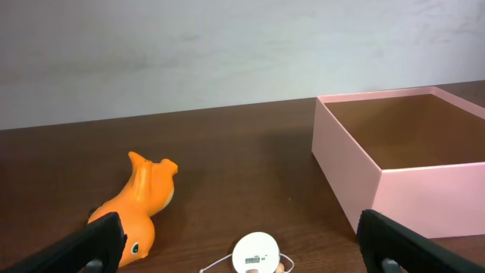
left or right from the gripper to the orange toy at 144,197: left
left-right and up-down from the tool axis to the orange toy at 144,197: 11.2 centimetres left, 11.2 centimetres down
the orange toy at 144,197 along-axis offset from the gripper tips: 14.8 centimetres
